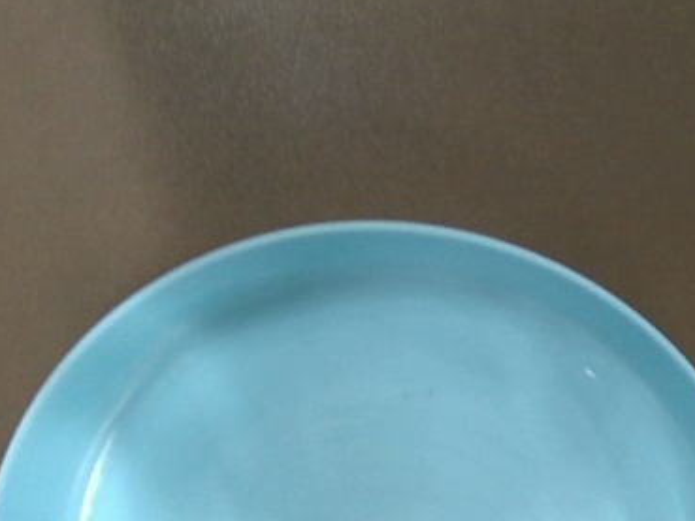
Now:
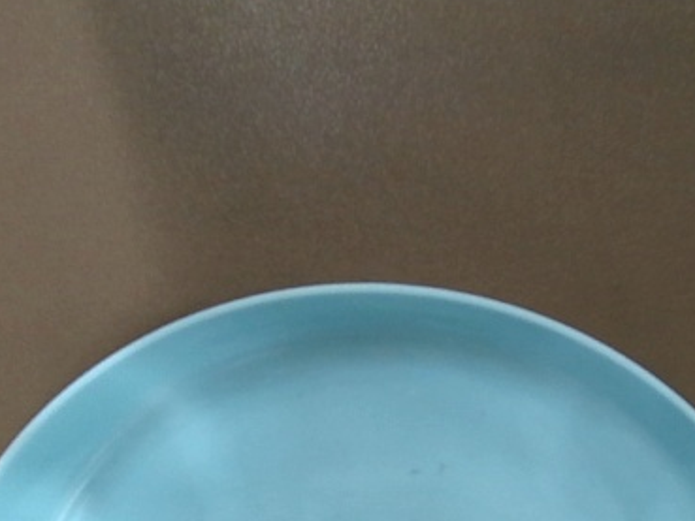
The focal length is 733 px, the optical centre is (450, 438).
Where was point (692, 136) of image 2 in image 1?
[644, 81]
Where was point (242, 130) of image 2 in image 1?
[237, 93]
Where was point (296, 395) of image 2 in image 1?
[297, 331]
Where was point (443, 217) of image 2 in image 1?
[423, 165]
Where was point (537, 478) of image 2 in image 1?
[518, 397]
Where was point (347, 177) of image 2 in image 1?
[334, 132]
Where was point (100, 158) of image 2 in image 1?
[110, 125]
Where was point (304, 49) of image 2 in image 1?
[290, 17]
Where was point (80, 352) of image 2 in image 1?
[99, 303]
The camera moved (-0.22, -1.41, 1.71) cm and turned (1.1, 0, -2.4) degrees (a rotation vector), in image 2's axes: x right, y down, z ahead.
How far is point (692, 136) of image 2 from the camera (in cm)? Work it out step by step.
Match in image 1: (644, 81)
Lens distortion: small
Corrected for the turn = (644, 81) rotated by (-1.1, 0, 2.4) degrees = (657, 107)
Parallax in x = 657 - 692 = -35 px
Pixels from centre = 657 - 450 = 207 px
Depth = (focal length * move right - pixels from centre * move ahead) / parallax = (733 * (-0.22) - 207 * 1.71) / (-35) = (-161.26 - 353.97) / (-35) = -515.23 / (-35) = 14.7 cm
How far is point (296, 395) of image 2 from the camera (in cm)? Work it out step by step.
Match in image 1: (297, 331)
Lens distortion: small
Corrected for the turn = (297, 331) rotated by (-1.1, 0, 2.4) degrees = (302, 339)
Parallax in y = 339 - 395 = -56 px
Pixels from centre = 339 - 438 = -99 px
Depth = (focal length * move down - pixels from centre * move ahead) / parallax = (733 * (-1.41) - (-99) * 1.71) / (-56) = (-1033.53 - (-169.29)) / (-56) = -864.24 / (-56) = 15.4 cm
